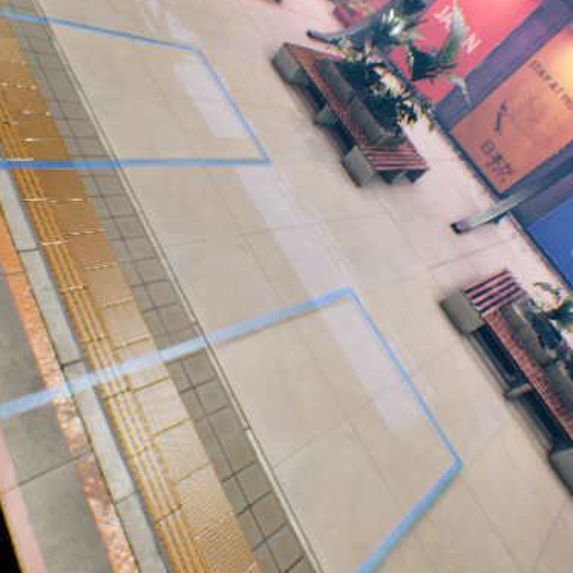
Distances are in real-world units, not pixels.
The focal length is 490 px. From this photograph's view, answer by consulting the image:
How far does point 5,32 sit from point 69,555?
22.5ft

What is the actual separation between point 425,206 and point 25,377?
394 inches

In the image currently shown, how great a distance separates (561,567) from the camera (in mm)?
7933

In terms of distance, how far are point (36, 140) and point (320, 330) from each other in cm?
474

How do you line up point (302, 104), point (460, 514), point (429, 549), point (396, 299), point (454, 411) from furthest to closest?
point (302, 104), point (396, 299), point (454, 411), point (460, 514), point (429, 549)

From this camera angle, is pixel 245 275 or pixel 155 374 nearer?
pixel 155 374

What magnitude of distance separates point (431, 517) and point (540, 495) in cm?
284

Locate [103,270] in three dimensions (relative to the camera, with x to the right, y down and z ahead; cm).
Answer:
(-218, -22, 573)

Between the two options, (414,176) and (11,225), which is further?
(414,176)

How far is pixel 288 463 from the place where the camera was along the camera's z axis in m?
5.93

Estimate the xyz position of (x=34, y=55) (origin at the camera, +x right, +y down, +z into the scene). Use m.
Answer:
(-3.78, -3.46, 6.84)

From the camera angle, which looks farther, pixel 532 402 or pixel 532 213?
pixel 532 213

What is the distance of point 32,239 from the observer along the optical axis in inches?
212

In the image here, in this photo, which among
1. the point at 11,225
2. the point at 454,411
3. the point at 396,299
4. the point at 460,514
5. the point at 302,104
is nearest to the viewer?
the point at 11,225

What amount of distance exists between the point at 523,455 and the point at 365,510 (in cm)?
406

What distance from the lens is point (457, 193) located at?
1401cm

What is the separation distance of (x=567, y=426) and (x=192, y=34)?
10450mm

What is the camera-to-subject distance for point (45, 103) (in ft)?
21.3

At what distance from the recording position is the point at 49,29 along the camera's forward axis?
24.1ft

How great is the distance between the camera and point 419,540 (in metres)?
6.53

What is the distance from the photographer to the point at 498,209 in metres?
13.2

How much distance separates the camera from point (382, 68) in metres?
10.1

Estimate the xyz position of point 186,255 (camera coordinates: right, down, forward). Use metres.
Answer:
(-1.38, -0.46, 6.60)
